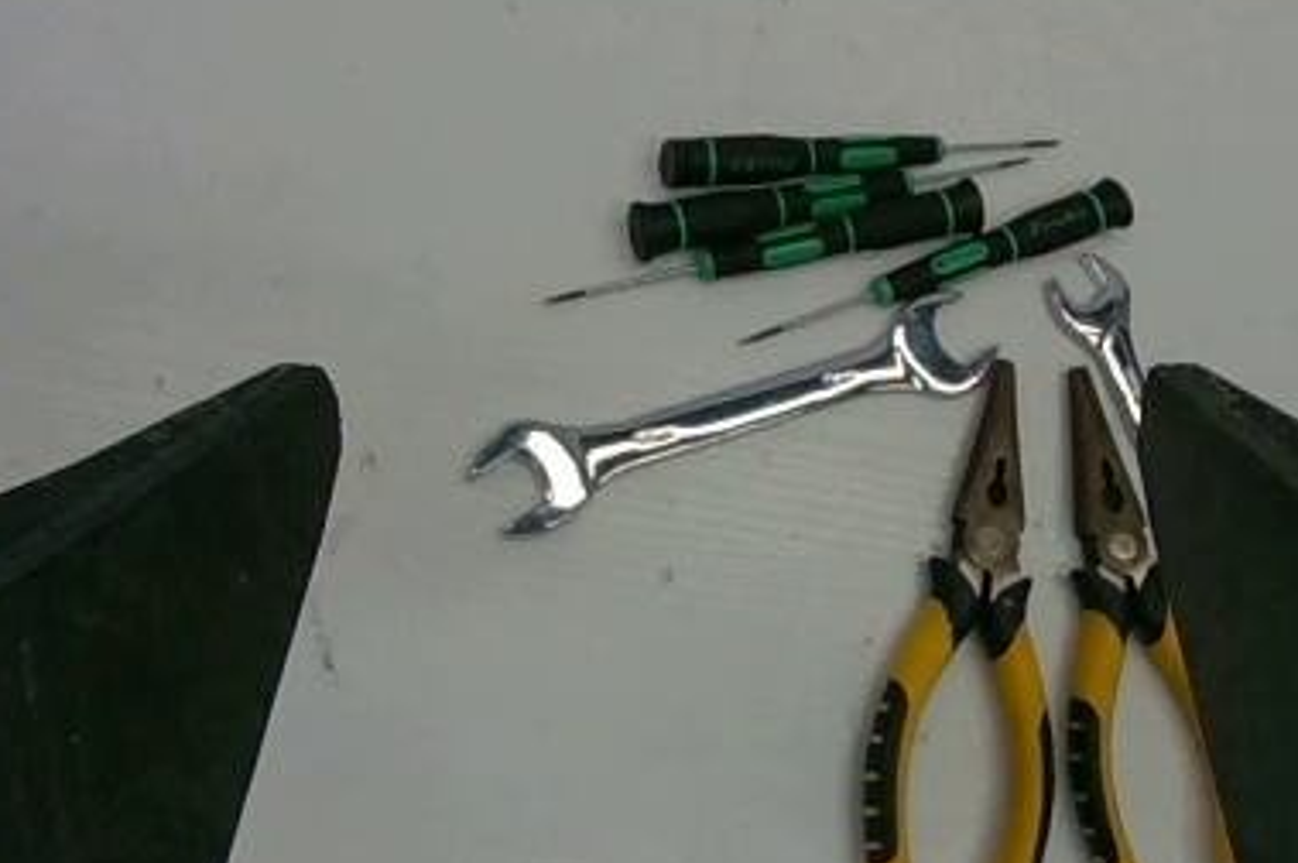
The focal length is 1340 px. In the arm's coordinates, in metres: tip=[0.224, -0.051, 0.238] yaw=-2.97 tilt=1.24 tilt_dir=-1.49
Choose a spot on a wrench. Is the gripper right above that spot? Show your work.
Wrench: pixel (577, 457)
Where the gripper would land: (544, 594)
Error right in the picture ~ 0.007 m
Error up in the picture ~ 0.038 m
Picture right, in the arm's axes = (cos(yaw), sin(yaw)) = (cos(-2.97), sin(-2.97)) = (-0.985, -0.171)
Picture up, in the arm's axes = (-sin(yaw), cos(yaw)) = (0.171, -0.985)
Move = error right * picture right + error up * picture up = 0.007 * (-0.985, -0.171) + 0.038 * (0.171, -0.985) = (0.000, -0.039) m
New position = tip + move = (0.224, -0.051) + (0.000, -0.039) = (0.224, -0.090) m
Distance to move = sqrt(0.000**2 + (-0.039)**2) = 0.039 m
Lined up (within 0.02 m)? 0.039 >= 0.02, so no
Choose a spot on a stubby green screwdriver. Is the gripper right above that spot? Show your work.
Stubby green screwdriver: pixel (1094, 210)
Where the gripper would land: (544, 594)
Error right in the picture ~ 0.177 m
Error up in the picture ~ 0.130 m
Picture right, in the arm's axes = (cos(yaw), sin(yaw)) = (cos(-2.97), sin(-2.97)) = (-0.985, -0.171)
Picture up, in the arm's axes = (-sin(yaw), cos(yaw)) = (0.171, -0.985)
Move = error right * picture right + error up * picture up = 0.177 * (-0.985, -0.171) + 0.130 * (0.171, -0.985) = (-0.152, -0.158) m
New position = tip + move = (0.224, -0.051) + (-0.152, -0.158) = (0.072, -0.209) m
Distance to move = sqrt((-0.152)**2 + (-0.158)**2) = 0.219 m
Lined up (within 0.02 m)? 0.219 >= 0.02, so no
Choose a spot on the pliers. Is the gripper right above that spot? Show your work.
Pliers: pixel (964, 604)
Where the gripper would land: (544, 594)
Error right in the picture ~ 0.125 m
Error up in the picture ~ -0.001 m
Picture right, in the arm's axes = (cos(yaw), sin(yaw)) = (cos(-2.97), sin(-2.97)) = (-0.985, -0.171)
Picture up, in the arm's axes = (-sin(yaw), cos(yaw)) = (0.171, -0.985)
Move = error right * picture right + error up * picture up = 0.125 * (-0.985, -0.171) + (-0.001) * (0.171, -0.985) = (-0.123, -0.020) m
New position = tip + move = (0.224, -0.051) + (-0.123, -0.020) = (0.101, -0.071) m
Distance to move = sqrt((-0.123)**2 + (-0.020)**2) = 0.125 m
Lined up (within 0.02 m)? 0.125 >= 0.02, so no
